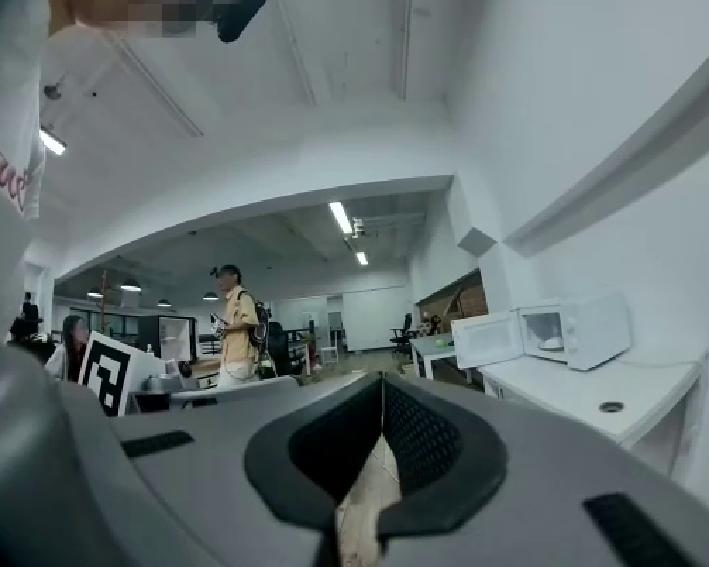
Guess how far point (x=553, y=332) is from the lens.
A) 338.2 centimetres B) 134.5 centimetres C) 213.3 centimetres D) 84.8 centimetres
D)
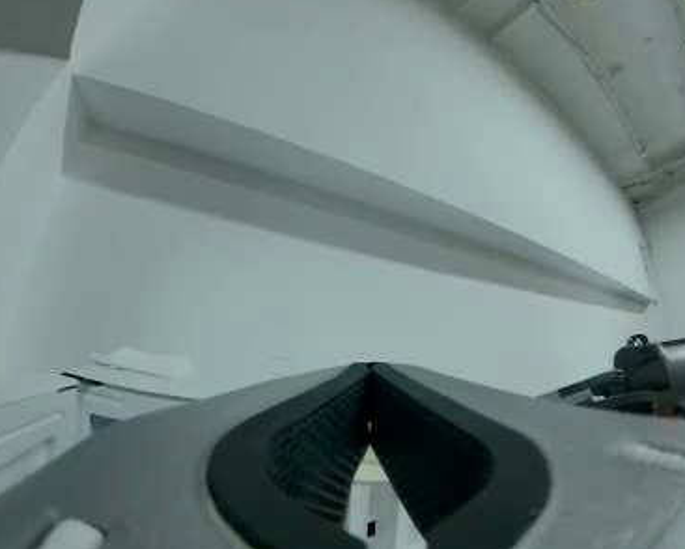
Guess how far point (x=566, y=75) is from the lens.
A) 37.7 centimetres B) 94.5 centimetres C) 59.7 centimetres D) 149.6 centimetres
D)
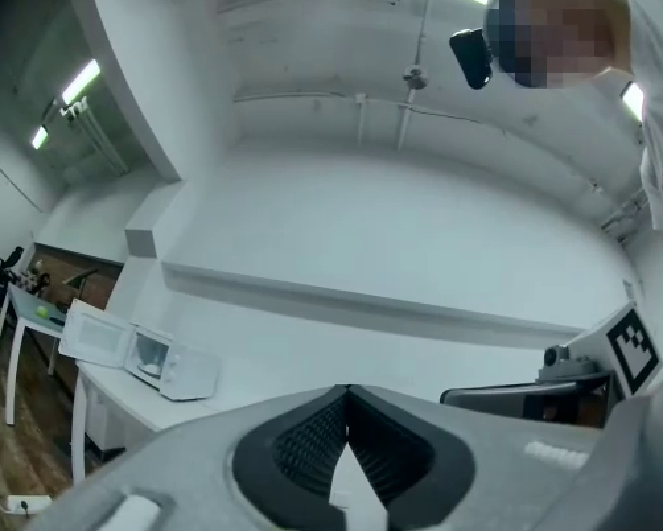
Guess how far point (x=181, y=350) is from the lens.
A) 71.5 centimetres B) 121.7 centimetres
A)
